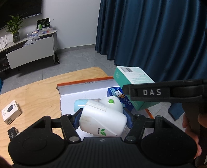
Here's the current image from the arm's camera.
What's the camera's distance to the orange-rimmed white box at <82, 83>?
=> It's roughly 310 millimeters from the lens.
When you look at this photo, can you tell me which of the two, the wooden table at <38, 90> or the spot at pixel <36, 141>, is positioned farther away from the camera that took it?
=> The wooden table at <38, 90> is further.
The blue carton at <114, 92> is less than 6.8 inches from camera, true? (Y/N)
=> N.
